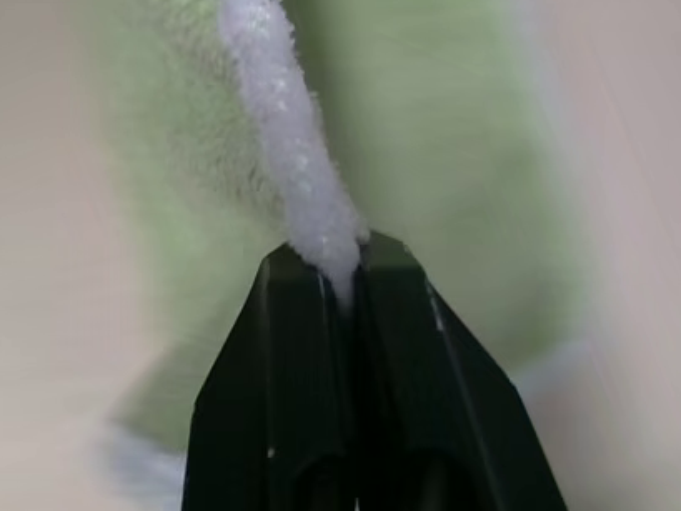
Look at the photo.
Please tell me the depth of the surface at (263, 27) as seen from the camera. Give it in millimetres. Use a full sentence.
Seen from the camera, the surface at (263, 27) lies at a depth of 87 millimetres.

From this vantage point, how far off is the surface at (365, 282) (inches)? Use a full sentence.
From the lens, the surface at (365, 282) is about 3.0 inches away.

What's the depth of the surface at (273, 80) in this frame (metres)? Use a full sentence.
In this image, the depth of the surface at (273, 80) is roughly 0.086 metres.

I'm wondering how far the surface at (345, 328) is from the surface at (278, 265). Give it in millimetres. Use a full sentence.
A string stretched from the surface at (278, 265) to the surface at (345, 328) would measure 11 millimetres.

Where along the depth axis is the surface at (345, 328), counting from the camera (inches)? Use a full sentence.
The surface at (345, 328) is at a depth of 3.1 inches.

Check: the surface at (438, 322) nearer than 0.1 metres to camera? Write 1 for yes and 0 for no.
1

